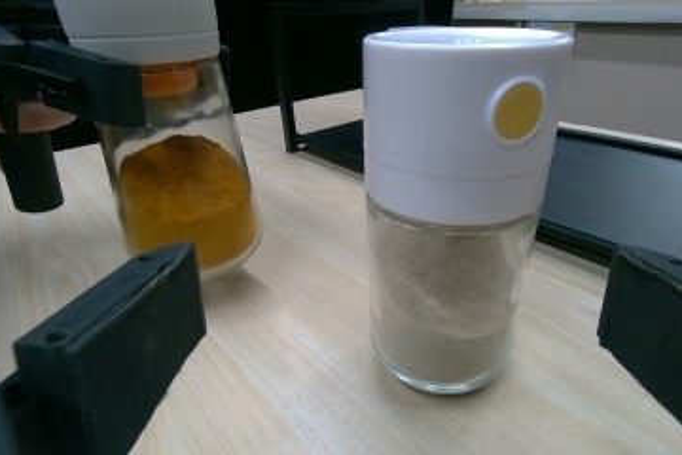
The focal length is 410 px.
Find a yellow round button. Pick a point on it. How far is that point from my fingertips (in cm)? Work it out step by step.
Where the fingertips would meet: pixel (393, 251), depth ≈ 11.2 cm
Yellow round button: pixel (520, 112), depth ≈ 11.0 cm
Ahead = object depth - fingertip depth = 11.0 - 11.2 = -0.2 cm
Right of the fingertips ≈ 3.4 cm
Down from the fingertips ≈ -3.7 cm
Distance = √(ahead² + right² + down²) = √((-0.2)² + 3.4² + (-3.7)²) = 5.0 cm
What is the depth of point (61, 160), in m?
0.448
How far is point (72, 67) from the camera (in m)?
0.156
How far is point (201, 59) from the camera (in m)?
0.175
